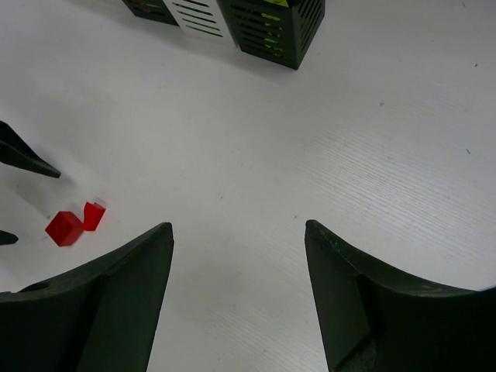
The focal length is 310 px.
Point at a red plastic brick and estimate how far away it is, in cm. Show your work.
Position in the image: (64, 229)
Opposite edges: (54, 217), (76, 239)
Size in the image = sqrt((76 - 54)**2 + (239 - 217)**2) = 31 px
Physical size ~ 3.7 cm
Distance = focal length * physical size / size in the image = 310 * 3.7 / 31 = 37.0 cm
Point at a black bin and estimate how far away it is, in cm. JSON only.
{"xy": [273, 30], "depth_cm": 29.1}
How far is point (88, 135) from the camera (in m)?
0.405
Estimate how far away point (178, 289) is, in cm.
35.5
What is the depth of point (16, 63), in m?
0.445
